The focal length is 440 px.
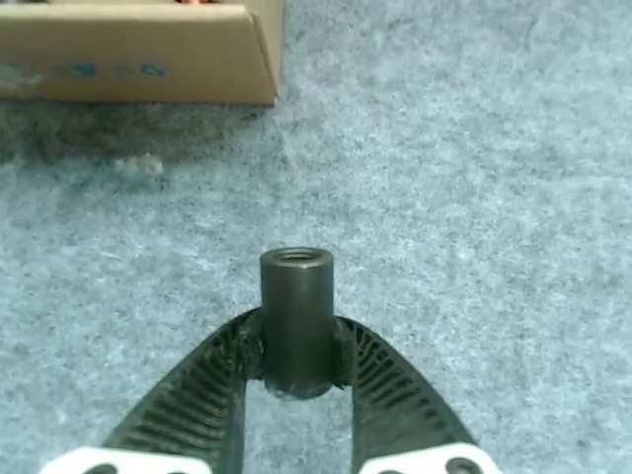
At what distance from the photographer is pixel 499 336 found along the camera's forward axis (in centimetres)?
15.6

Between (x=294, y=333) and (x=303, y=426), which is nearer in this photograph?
(x=294, y=333)

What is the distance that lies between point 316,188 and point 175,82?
61 mm

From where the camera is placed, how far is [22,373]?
0.157 meters

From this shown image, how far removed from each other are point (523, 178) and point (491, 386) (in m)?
0.076

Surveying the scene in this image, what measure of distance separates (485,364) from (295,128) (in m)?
0.109

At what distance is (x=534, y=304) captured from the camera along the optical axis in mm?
157

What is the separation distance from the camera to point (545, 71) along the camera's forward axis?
0.172 metres

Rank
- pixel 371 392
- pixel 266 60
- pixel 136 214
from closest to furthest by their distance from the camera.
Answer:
pixel 371 392 → pixel 266 60 → pixel 136 214

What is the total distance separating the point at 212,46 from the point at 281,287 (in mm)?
78

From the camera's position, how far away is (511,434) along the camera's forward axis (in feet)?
0.494

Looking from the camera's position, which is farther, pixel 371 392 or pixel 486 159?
pixel 486 159

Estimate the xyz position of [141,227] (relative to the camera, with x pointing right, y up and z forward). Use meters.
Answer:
(-0.068, 0.004, 0.164)

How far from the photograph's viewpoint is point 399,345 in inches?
6.14

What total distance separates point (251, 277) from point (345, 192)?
47mm

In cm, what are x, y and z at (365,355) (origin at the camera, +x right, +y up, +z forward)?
(0.9, -2.8, 10.6)

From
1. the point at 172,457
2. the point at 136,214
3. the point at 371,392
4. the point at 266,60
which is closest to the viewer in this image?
the point at 172,457

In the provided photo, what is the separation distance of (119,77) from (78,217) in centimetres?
5.3

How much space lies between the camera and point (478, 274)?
0.159 meters

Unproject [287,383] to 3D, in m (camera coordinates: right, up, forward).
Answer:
(-0.010, -0.036, 0.109)

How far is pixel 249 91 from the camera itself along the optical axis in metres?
0.160

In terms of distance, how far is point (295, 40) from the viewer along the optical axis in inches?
6.91

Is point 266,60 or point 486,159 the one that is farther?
point 486,159
